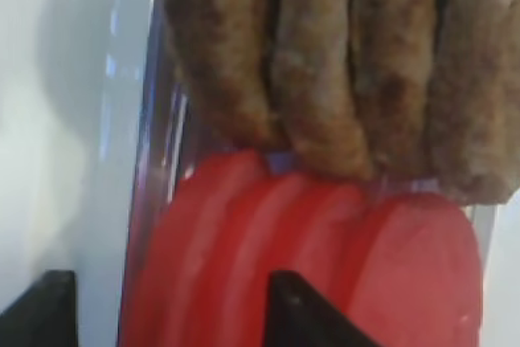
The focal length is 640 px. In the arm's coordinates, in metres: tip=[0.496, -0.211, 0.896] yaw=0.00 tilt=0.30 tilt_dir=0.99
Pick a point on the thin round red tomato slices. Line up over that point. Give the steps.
Thin round red tomato slices: at (421, 286)
Where the gripper would land: (164, 300)
Error right in the picture ≈ 0.084 m
Error up in the picture ≈ -0.012 m, ignoring height (the point only appears above the landing spot because of the viewpoint)
Picture right, in the arm's axes = (cos(yaw), sin(yaw)) = (cos(0.00), sin(0.00)) = (1.000, 0.000)
Picture up, in the arm's axes = (-sin(yaw), cos(yaw)) = (0.000, 1.000)
Move = error right × picture right + error up × picture up = 0.084 × (1.000, 0.000) + (-0.012) × (0.000, 1.000) = (0.084, -0.012) m
New position = tip + move = (0.496, -0.211) + (0.084, -0.012) = (0.580, -0.223) m
Length of the move = √(0.084² + (-0.012)²) = 0.085 m
Lined up before the move (within 0.02 m)? 0.085 ≥ 0.02, so no
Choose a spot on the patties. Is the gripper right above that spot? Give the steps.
Patties: at (371, 21)
Where the gripper would land: (164, 300)
Error right in the picture ≈ 0.043 m
Error up in the picture ≈ 0.058 m
Picture right, in the arm's axes = (cos(yaw), sin(yaw)) = (cos(0.00), sin(0.00)) = (1.000, 0.000)
Picture up, in the arm's axes = (-sin(yaw), cos(yaw)) = (0.000, 1.000)
Move = error right × picture right + error up × picture up = 0.043 × (1.000, 0.000) + 0.058 × (0.000, 1.000) = (0.043, 0.058) m
New position = tip + move = (0.496, -0.211) + (0.043, 0.058) = (0.539, -0.153) m
Length of the move = √(0.043² + 0.058²) = 0.072 m
Lined up (within 0.02 m)? 0.072 ≥ 0.02, so no
